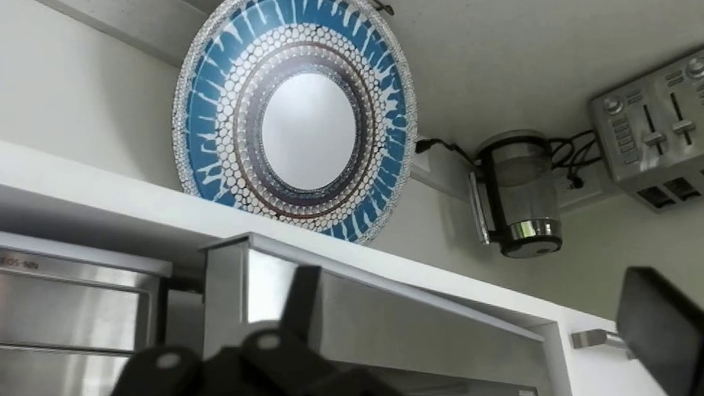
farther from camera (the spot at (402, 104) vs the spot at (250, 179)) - the spot at (402, 104)
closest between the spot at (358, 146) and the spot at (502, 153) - the spot at (358, 146)
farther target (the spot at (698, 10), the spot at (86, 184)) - the spot at (698, 10)
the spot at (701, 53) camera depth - 95.9 centimeters
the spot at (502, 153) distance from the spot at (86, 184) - 106.3 centimeters
